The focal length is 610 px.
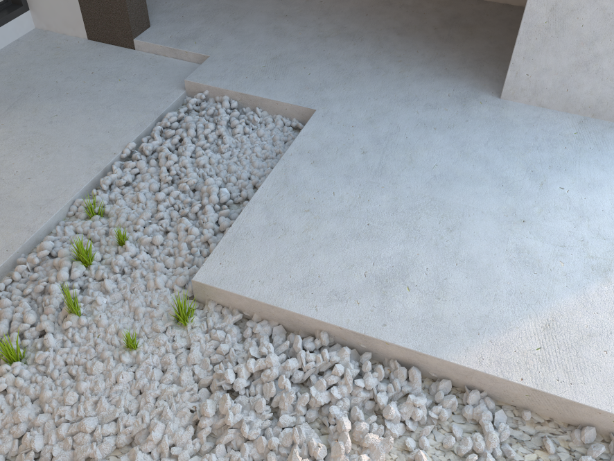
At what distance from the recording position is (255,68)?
322 centimetres

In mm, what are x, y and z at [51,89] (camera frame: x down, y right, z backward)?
(-702, -1282, -3137)

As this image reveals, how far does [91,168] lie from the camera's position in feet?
8.71

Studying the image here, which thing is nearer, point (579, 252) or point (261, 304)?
point (261, 304)

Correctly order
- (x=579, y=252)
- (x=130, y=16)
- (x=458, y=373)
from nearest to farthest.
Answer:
(x=458, y=373) < (x=579, y=252) < (x=130, y=16)

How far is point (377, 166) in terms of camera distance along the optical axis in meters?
2.60

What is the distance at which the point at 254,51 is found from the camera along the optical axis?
335 cm

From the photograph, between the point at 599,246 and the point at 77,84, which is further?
the point at 77,84

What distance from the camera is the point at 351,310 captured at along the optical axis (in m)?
2.01

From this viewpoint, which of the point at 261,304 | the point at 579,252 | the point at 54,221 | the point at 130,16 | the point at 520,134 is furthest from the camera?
the point at 130,16

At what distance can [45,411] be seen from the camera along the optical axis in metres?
1.79

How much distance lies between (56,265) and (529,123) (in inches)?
84.1

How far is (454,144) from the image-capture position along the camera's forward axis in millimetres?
2738

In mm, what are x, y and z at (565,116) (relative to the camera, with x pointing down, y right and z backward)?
(-532, 1212, -2930)

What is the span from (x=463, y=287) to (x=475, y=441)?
55 cm

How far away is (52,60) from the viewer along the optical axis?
11.0ft

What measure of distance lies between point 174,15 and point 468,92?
1756mm

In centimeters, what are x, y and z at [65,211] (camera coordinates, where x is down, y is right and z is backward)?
(-8, -98, -249)

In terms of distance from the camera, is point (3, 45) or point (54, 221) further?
point (3, 45)

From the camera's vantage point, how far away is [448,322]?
6.48 ft

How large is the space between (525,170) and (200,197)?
1.37 m

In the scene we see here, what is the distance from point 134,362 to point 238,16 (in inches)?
94.5

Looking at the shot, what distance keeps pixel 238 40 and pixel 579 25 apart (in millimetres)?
1713
